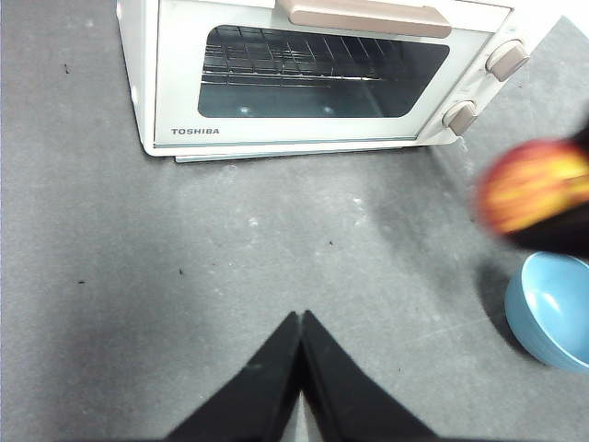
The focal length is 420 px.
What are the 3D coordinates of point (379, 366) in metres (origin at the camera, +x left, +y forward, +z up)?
(-0.067, 0.361, -0.125)

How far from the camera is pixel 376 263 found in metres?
0.42

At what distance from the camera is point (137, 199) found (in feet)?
1.23

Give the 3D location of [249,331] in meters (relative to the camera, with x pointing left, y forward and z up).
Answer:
(0.042, 0.342, -0.090)

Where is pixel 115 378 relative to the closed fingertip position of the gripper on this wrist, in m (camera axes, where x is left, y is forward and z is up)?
(0.131, 0.172, -0.080)

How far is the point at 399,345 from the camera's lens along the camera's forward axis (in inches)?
14.91

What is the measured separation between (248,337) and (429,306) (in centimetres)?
18.4

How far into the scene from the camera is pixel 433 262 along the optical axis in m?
0.44

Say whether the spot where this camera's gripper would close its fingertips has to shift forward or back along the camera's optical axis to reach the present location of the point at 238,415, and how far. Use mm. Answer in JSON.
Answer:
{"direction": "back", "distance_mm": 51}

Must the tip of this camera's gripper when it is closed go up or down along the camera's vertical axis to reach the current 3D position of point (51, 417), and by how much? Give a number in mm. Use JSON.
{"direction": "down", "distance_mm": 97}

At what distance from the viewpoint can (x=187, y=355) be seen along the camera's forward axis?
31.7 cm

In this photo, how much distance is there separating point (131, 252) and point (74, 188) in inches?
3.12

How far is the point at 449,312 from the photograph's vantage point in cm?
41.6

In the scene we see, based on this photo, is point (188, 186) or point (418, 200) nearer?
point (188, 186)

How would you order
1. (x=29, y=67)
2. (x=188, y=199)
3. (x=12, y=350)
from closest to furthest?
(x=12, y=350), (x=188, y=199), (x=29, y=67)

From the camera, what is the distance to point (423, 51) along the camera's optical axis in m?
0.37

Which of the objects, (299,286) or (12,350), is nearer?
(12,350)

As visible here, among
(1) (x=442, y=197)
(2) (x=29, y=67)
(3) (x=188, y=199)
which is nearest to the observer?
(3) (x=188, y=199)

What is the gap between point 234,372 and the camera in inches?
12.67

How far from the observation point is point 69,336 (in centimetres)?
30.0

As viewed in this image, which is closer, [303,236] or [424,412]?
[424,412]

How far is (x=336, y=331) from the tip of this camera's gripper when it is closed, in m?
0.25

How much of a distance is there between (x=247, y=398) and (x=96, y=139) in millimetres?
385

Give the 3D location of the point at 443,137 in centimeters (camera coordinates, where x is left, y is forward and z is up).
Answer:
(-16.9, 49.9, 10.0)

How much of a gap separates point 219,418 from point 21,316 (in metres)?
0.29

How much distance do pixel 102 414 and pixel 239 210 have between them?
7.89 inches

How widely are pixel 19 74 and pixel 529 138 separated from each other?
66.5 cm
